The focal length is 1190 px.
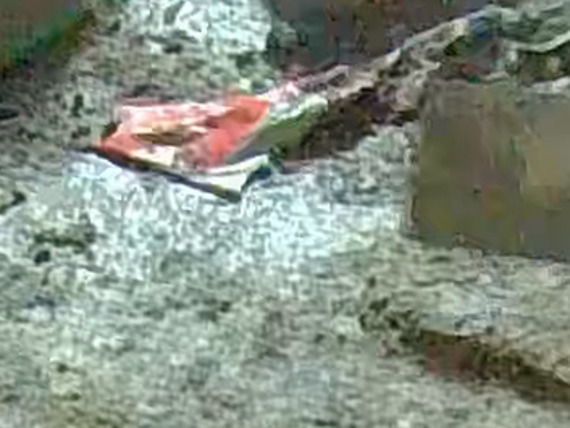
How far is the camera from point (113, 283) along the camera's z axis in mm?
770

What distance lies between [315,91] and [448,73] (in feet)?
0.362

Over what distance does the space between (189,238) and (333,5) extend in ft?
1.122

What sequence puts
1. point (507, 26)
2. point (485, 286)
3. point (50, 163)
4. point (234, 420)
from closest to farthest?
point (234, 420)
point (485, 286)
point (50, 163)
point (507, 26)

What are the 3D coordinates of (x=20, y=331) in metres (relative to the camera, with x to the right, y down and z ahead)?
(-0.163, 0.073, 0.729)

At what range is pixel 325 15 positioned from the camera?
3.433 feet

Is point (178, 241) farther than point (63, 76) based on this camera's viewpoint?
No

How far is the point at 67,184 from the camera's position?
86.9 centimetres

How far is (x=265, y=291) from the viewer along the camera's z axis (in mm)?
742

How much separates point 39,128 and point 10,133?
0.078 ft

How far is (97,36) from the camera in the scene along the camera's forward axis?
1.031 metres

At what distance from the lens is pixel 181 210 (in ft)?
2.768

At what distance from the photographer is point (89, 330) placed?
28.61 inches

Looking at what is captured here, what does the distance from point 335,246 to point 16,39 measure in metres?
0.382

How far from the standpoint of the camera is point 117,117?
928 mm

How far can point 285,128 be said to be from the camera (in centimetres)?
88.7

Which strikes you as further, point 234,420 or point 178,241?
point 178,241

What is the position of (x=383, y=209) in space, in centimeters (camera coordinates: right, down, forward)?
(6.7, -0.4, 82.5)

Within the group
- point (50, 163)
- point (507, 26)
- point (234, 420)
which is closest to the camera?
point (234, 420)

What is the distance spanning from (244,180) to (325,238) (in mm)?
97

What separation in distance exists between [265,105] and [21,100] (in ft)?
0.666

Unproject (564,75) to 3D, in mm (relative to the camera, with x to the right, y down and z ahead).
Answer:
(219, -109, 944)

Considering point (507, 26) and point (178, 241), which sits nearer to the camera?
point (178, 241)
